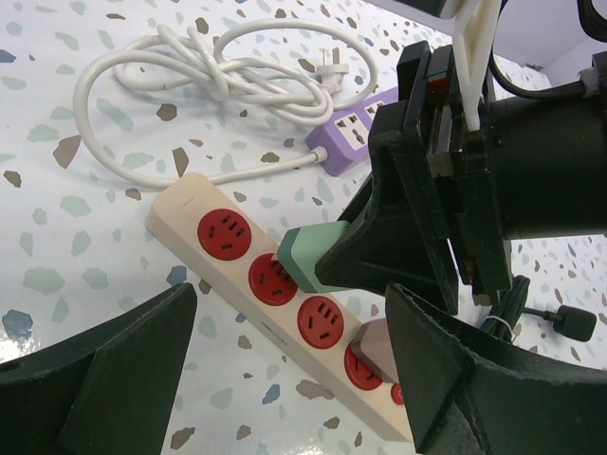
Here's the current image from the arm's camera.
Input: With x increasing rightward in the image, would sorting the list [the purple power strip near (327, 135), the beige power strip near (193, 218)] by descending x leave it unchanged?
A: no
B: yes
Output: B
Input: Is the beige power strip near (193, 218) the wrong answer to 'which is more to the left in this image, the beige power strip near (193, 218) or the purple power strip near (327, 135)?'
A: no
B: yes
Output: A
